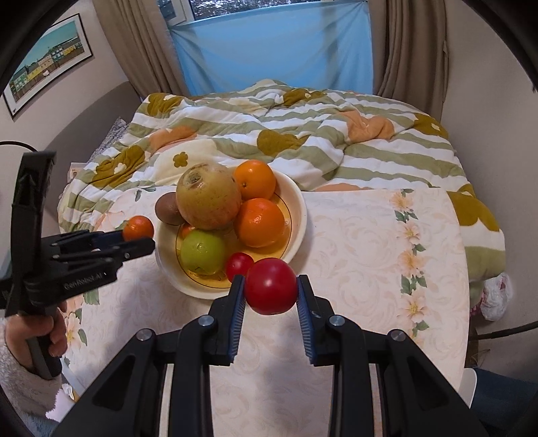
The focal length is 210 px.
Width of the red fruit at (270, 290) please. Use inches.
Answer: 1.1 in
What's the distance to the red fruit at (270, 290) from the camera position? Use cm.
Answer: 10.2 cm
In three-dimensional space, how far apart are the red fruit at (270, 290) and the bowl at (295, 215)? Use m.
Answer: 0.160 m
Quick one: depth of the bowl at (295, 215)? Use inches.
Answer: 9.9 in
